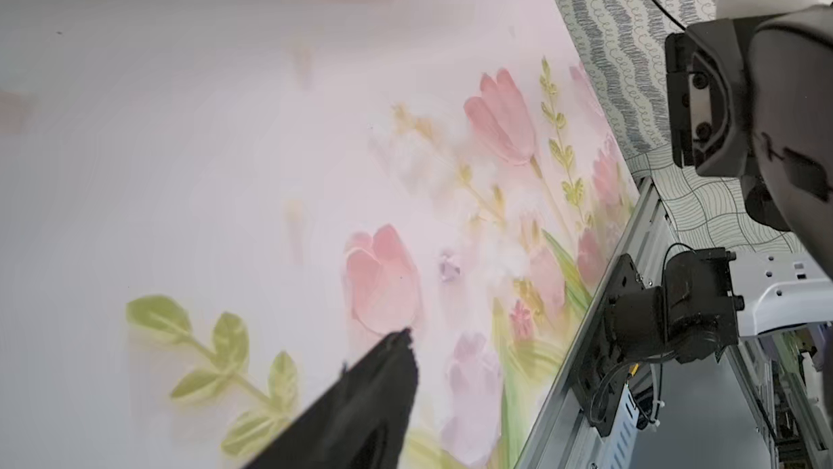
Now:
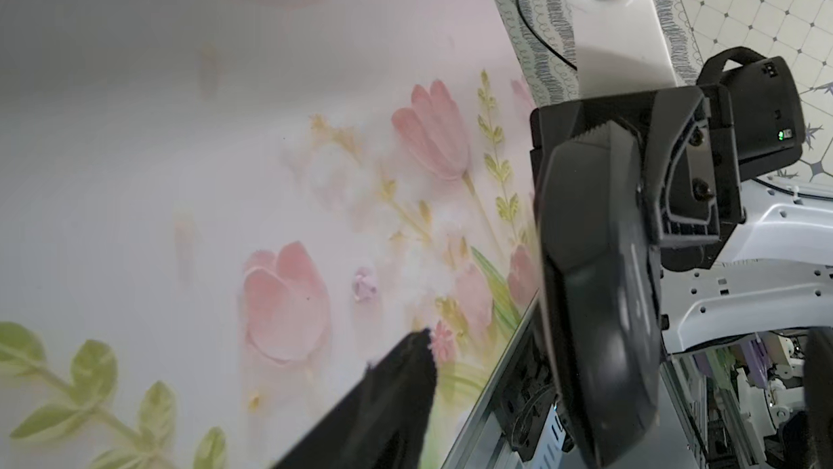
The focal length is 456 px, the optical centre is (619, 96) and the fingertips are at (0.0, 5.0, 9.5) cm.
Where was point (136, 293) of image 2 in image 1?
[258, 271]
